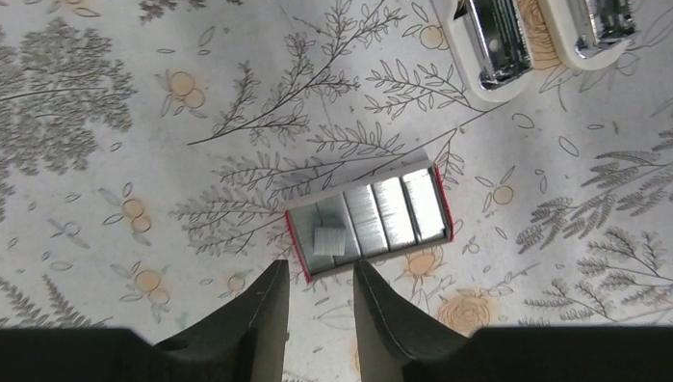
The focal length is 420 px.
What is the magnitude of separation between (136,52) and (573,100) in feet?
0.611

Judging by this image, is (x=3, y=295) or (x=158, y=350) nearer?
(x=158, y=350)

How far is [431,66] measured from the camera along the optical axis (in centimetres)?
17.6

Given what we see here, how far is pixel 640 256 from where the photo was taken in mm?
202

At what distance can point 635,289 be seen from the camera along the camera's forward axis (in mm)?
206

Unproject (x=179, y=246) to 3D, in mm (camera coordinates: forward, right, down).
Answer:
(193, -74, 26)

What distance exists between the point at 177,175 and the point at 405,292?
0.121 metres

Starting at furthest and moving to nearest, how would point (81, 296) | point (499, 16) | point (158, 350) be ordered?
point (81, 296) → point (499, 16) → point (158, 350)

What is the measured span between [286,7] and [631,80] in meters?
0.149

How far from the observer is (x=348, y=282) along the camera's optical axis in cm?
20.0

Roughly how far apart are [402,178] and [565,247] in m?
0.090

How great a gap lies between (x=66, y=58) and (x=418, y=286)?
0.607ft

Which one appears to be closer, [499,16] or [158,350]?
[158,350]

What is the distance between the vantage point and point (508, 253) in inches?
7.84

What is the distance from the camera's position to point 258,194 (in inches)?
7.38

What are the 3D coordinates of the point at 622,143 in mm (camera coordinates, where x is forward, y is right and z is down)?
(187, 128, -21)

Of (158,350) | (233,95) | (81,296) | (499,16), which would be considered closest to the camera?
(158,350)

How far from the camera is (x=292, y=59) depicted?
0.174 m

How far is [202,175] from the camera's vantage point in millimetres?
184

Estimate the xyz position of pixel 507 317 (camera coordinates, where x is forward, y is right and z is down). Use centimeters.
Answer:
(20.8, 8.7, 6.5)

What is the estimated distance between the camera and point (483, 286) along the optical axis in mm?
203
